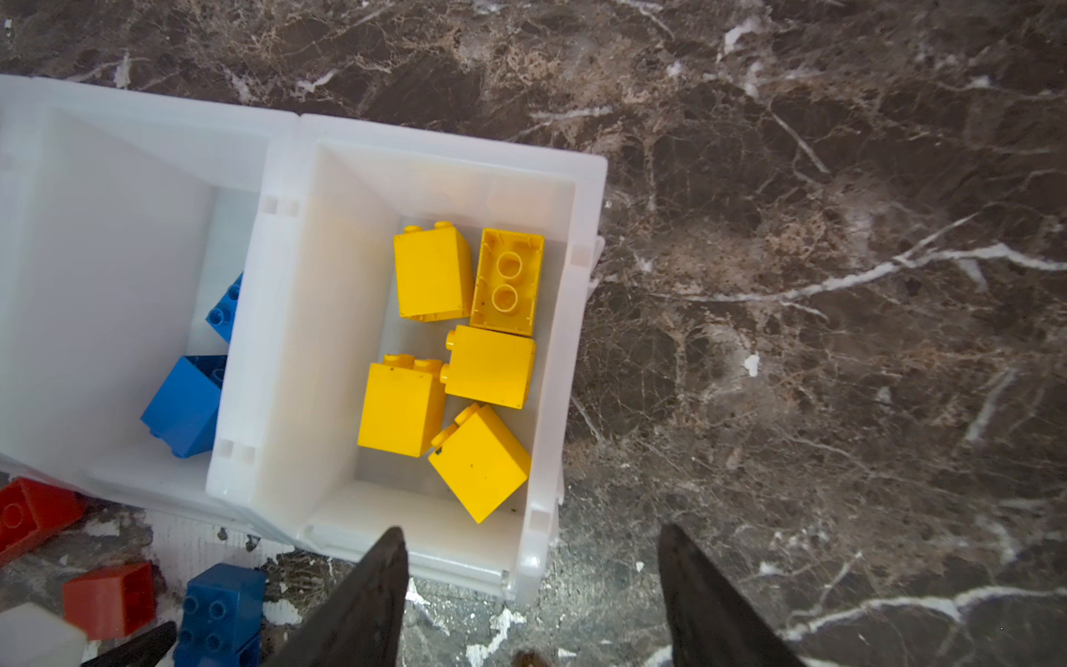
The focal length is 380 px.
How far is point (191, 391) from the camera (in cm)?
19.1
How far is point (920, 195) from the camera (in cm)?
19.9
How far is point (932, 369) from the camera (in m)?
0.20
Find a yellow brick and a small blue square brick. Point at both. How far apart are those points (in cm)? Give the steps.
Yellow brick: at (479, 459), depth ≈ 17.8 cm
Small blue square brick: at (179, 418), depth ≈ 19.1 cm
Offset across the image ≈ 15.6 cm
Depth offset = 19.1 - 17.8 = 1.3 cm
Total distance = √(offset across the image² + depth offset²) = √(15.6² + 1.3²) = 15.7 cm
